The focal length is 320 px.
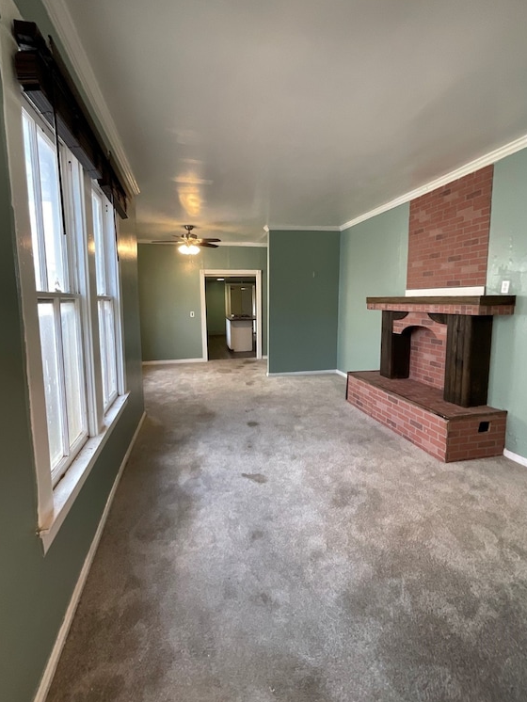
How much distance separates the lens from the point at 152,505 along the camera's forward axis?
221 cm

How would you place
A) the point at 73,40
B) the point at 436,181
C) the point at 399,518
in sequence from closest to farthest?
the point at 73,40, the point at 399,518, the point at 436,181

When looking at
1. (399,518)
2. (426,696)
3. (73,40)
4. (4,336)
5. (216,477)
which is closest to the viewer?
(4,336)

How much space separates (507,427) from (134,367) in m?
3.48

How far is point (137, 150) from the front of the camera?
2533mm

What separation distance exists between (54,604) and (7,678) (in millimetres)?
331

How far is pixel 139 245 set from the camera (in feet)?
20.6

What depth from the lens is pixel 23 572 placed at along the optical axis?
1.07 meters

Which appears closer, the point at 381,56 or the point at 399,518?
the point at 381,56

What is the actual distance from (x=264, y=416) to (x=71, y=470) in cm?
244

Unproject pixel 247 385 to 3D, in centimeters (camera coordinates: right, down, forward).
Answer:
(-24, 52, 517)

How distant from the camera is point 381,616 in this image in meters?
1.44

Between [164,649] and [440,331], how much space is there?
305 centimetres

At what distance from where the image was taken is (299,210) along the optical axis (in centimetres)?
436

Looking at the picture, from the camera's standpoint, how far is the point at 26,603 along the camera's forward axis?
3.54ft

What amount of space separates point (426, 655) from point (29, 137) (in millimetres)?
2542

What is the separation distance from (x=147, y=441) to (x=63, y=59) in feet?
9.26

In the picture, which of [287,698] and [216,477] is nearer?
[287,698]

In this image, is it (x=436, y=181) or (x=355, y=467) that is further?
(x=436, y=181)

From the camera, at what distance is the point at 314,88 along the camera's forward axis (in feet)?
5.78

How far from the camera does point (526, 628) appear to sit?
4.51ft

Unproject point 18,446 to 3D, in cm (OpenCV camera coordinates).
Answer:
(-76, 29, 103)

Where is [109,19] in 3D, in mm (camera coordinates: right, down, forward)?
(-668, -1448, 1323)
